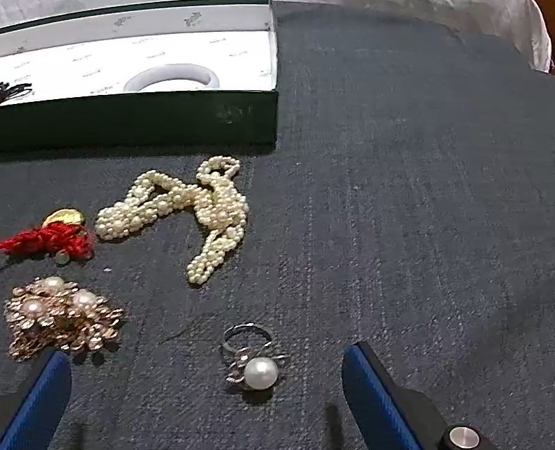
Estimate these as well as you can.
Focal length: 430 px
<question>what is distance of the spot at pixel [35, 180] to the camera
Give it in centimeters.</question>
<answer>Around 21.6 cm</answer>
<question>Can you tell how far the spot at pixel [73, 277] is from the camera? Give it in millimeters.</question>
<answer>Around 169 mm</answer>
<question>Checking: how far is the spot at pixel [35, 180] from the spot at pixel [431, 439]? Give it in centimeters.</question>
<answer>Around 23.2 cm</answer>
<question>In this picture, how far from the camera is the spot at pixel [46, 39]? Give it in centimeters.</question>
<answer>Around 37.3 cm</answer>
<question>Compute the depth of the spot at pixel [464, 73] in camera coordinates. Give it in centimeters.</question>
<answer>Around 35.4 cm</answer>
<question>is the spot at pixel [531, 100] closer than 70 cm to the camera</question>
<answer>Yep</answer>
